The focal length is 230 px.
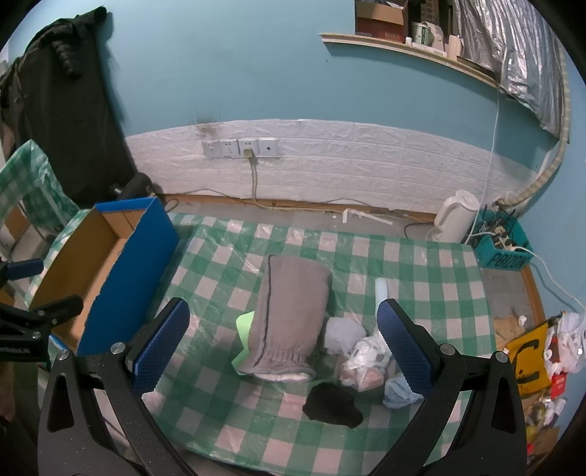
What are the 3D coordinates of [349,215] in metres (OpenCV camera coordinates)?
(0.293, -0.096, 0.972)

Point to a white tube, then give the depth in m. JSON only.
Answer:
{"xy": [382, 287], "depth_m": 0.330}

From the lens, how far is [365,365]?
0.745 feet

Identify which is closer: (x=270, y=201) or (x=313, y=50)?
(x=313, y=50)

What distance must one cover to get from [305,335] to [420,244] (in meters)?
0.279

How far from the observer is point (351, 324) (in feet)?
0.907

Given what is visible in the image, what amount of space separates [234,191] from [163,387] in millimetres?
920

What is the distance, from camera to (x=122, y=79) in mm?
637

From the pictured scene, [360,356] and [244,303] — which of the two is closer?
[360,356]

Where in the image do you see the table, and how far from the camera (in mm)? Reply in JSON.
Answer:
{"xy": [421, 264], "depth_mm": 354}

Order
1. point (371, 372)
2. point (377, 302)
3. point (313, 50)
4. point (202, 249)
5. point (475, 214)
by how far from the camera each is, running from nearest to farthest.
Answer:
point (371, 372)
point (377, 302)
point (202, 249)
point (313, 50)
point (475, 214)

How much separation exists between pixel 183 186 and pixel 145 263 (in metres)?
0.862

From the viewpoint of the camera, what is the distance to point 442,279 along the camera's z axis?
0.328m

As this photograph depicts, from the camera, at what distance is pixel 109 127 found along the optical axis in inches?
30.18

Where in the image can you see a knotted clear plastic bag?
(363, 366)

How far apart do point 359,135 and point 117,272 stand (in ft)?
2.659

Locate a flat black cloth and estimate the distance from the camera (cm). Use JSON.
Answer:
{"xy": [332, 405], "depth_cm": 19.2}

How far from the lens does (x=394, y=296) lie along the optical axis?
33.0 centimetres

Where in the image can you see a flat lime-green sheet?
[244,326]

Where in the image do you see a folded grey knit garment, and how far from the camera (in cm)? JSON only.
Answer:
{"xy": [291, 315], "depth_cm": 27.1}

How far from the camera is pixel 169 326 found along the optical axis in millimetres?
83

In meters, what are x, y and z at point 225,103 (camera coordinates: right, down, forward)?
(-0.222, -0.506, 0.727)

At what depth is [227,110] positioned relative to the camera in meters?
0.748
